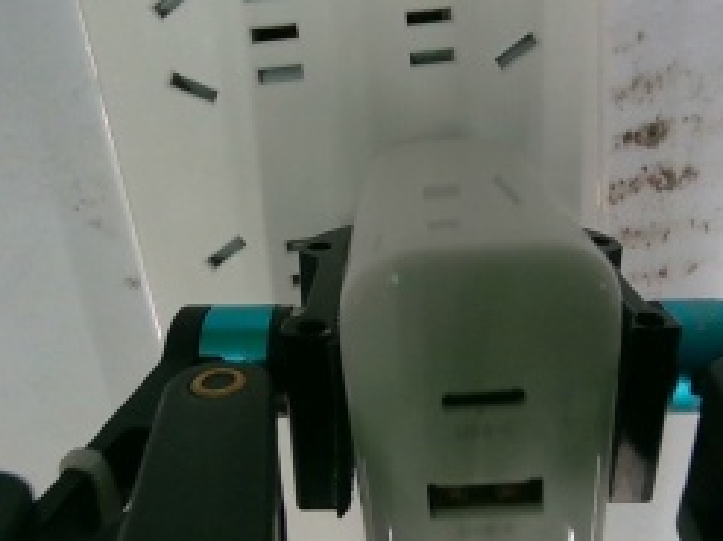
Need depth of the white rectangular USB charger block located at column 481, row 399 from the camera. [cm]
7.1 centimeters.
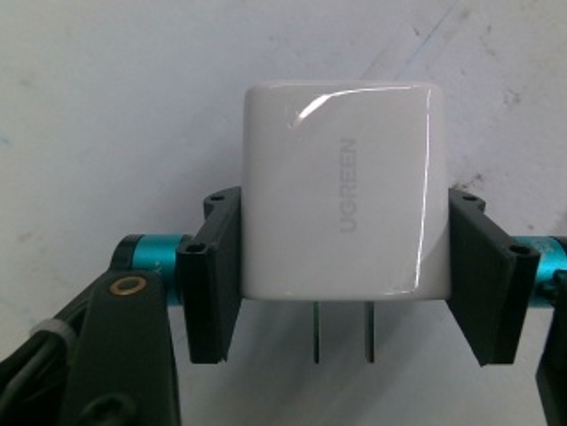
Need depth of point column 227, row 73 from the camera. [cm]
13.1 centimeters.
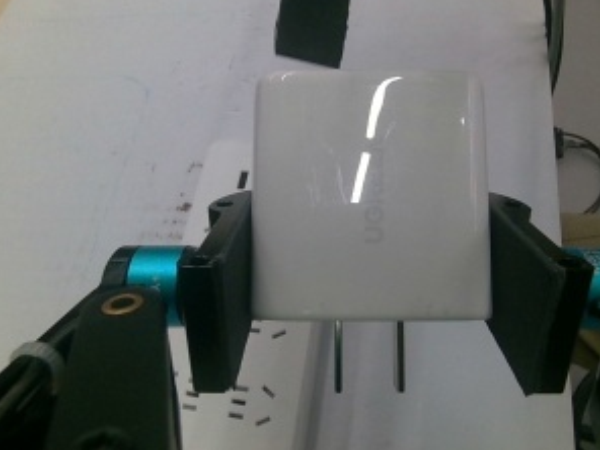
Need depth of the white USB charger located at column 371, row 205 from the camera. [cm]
9.2 centimeters.
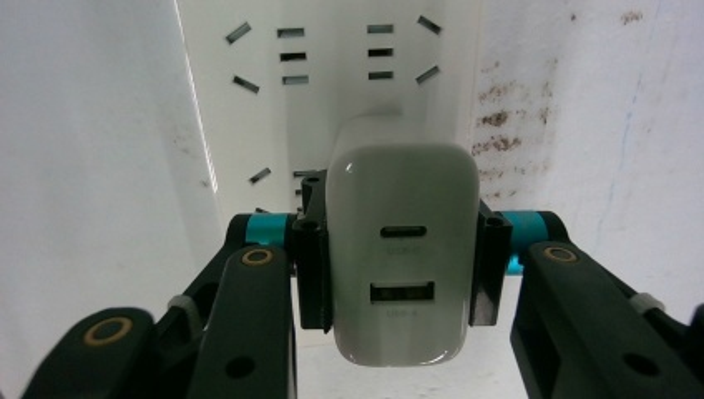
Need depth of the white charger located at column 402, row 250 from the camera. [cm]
7.8 centimeters.
